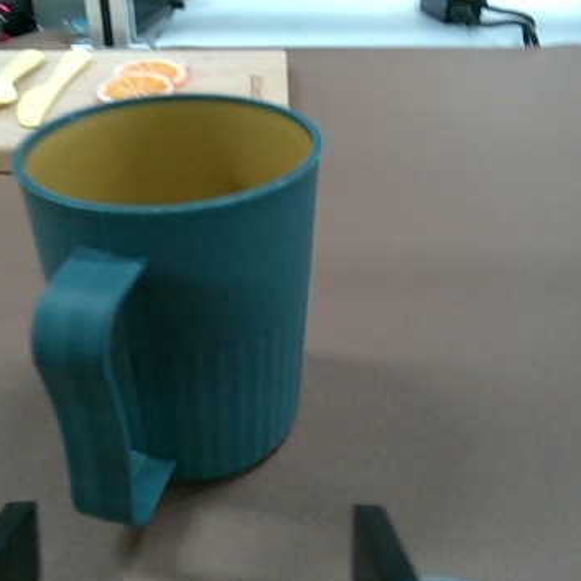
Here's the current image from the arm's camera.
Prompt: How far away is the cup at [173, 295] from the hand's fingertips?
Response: It's 67 millimeters.

